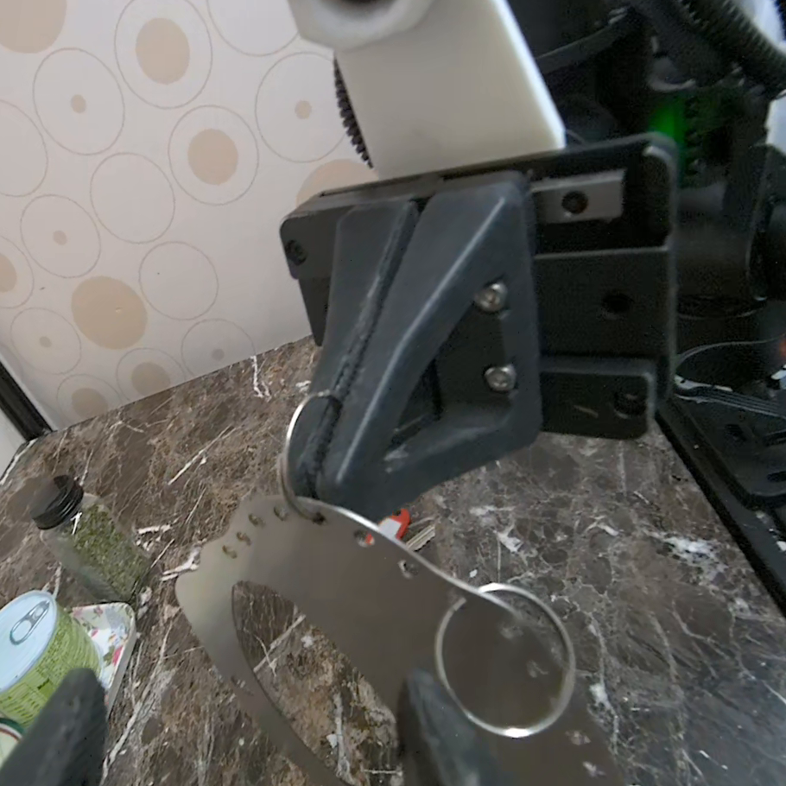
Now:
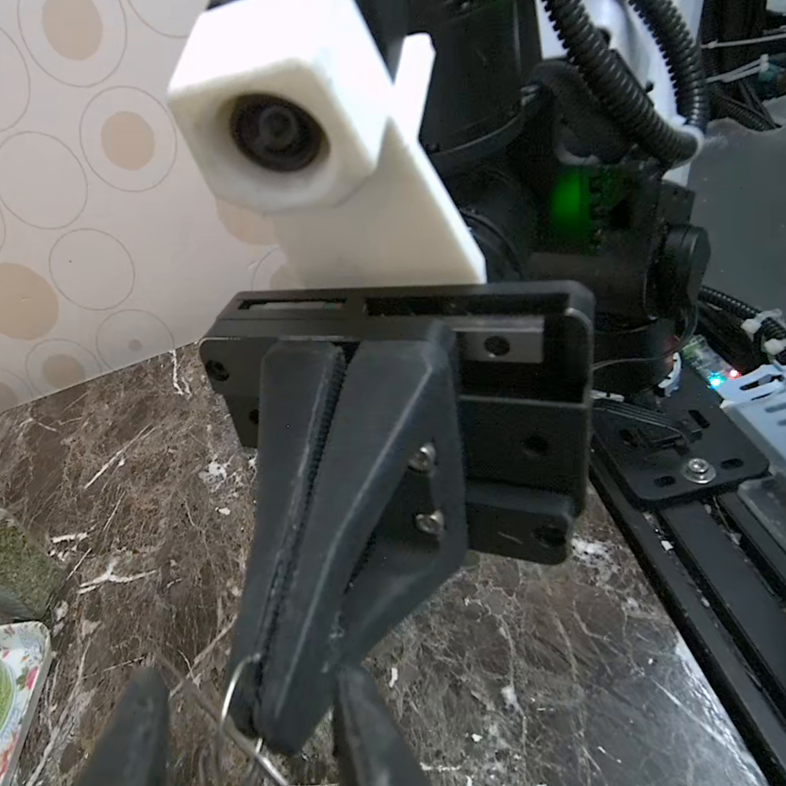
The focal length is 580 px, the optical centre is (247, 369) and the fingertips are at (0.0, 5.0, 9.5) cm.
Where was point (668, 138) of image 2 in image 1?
[776, 60]
